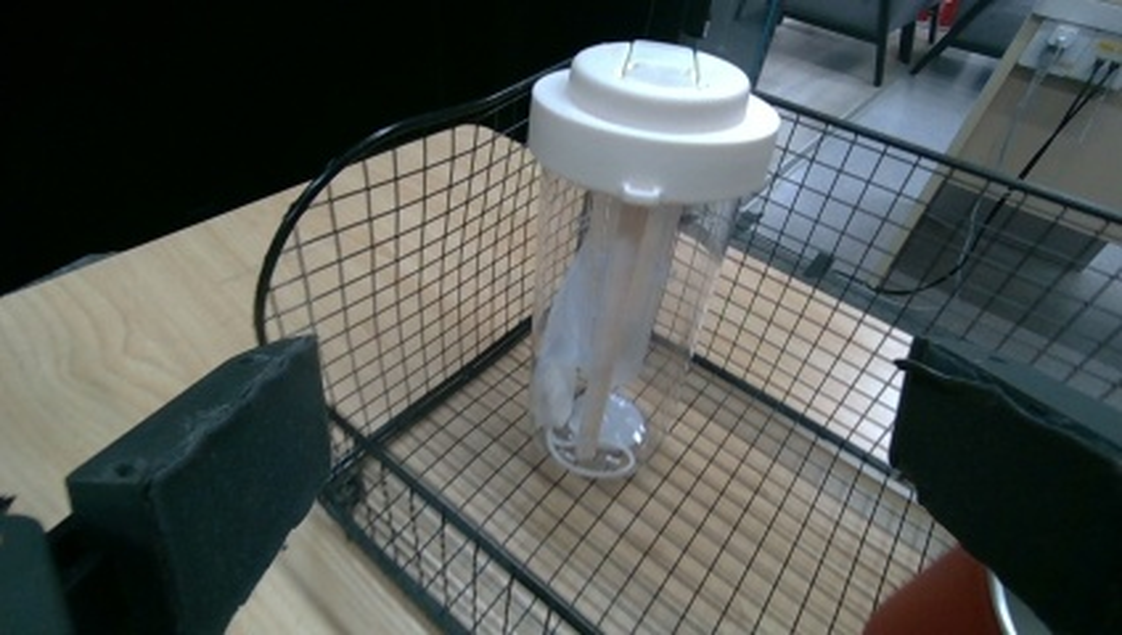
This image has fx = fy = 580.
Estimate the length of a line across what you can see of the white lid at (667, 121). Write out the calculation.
True size ~ 7.9 cm
Endpoints: (530, 121), (776, 121)
Apparent size = 776 - 530 = 246 px
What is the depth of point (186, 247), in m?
0.386
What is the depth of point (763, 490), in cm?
28.8
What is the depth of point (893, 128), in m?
2.396
